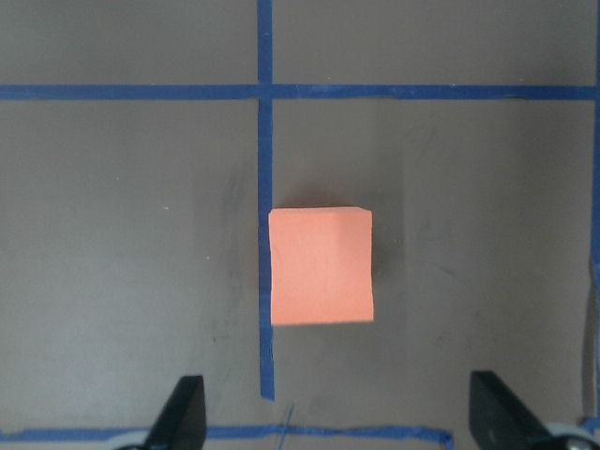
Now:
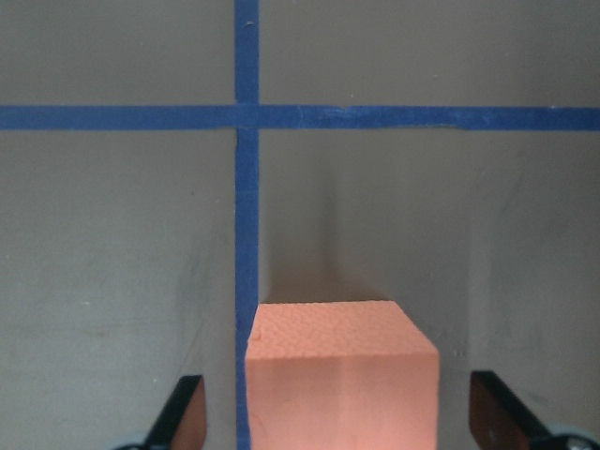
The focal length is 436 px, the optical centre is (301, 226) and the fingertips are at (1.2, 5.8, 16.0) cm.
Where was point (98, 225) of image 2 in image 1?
[173, 159]
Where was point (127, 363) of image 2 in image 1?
[190, 247]
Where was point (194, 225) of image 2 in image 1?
[232, 159]
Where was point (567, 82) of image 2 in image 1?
[462, 69]
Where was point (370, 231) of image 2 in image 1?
[341, 163]
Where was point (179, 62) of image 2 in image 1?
[224, 58]
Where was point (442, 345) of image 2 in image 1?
[387, 236]
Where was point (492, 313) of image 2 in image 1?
[418, 215]
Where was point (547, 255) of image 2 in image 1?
[451, 178]
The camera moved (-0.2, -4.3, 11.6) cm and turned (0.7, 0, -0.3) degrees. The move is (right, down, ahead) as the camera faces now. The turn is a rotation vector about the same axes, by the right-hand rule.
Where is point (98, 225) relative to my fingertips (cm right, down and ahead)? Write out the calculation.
Same point in image 1: (173, 159)
Lens distortion: small
Without the rotation = (173, 159) rotated by (-0.7, 0, 0.3) degrees = (174, 164)
Disparity in x = 174 - 98 = 76 px
Pixels from centre = 174 - 301 = -127 px
Depth = (focal length · move right - pixels from centre · move ahead) / disparity = (436 · (-0.2) - (-127) · 11.6) / 76 = (-87.2 - (-1473.2)) / 76 = 1386 / 76 = 18.2 cm
Right of the camera = (x - centre x) · depth / focal length = (98 - 301) · 18.2 / 436 = -8.5 cm
Down from the camera = (y - centre y) · depth / focal length = (225 - 226) · 18.2 / 436 = 0.0 cm
From the fingertips = (right, down, depth) - fingertips = (-8.5, 0.0, 18.2) - (1.2, 5.8, 16.0) = (-9.7, -5.8, 2.2) cm
Would the fingertips close on that exact spot? no
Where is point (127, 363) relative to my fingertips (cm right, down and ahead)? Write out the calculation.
Same point in image 1: (190, 247)
Lens distortion: small
Without the rotation = (190, 247) rotated by (-0.7, 0, 0.3) degrees = (190, 252)
Disparity in y = 252 - 363 = -111 px
Pixels from centre = 252 - 226 = 26 px
Depth = (focal length · move down - pixels from centre · move ahead) / disparity = (436 · (-4.3) - 26 · 11.6) / (-111) = (-1874.8 - 301.6) / (-111) = -2176.4 / (-111) = 19.6 cm
Right of the camera = (x - centre x) · depth / focal length = (127 - 301) · 19.6 / 436 = -7.8 cm
Down from the camera = (y - centre y) · depth / focal length = (363 - 226) · 19.6 / 436 = 6.2 cm
From the fingertips = (right, down, depth) - fingertips = (-7.8, 6.2, 19.6) - (1.2, 5.8, 16.0) = (-9.0, 0.4, 3.6) cm
Would the fingertips close on that exact spot? no
